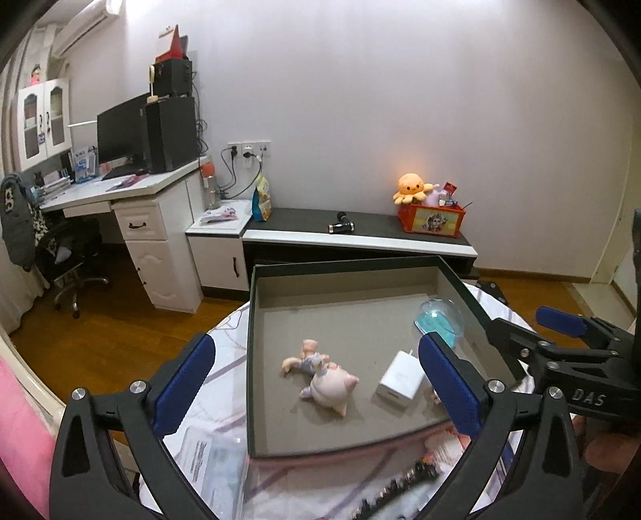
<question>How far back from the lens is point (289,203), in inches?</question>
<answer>54.6</answer>
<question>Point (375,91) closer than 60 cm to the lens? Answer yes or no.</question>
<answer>no</answer>
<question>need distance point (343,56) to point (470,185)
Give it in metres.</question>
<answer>1.027</answer>
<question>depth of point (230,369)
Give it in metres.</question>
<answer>0.249</answer>
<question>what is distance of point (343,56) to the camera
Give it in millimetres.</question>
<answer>903</answer>
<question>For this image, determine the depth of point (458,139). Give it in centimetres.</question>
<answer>108.0</answer>
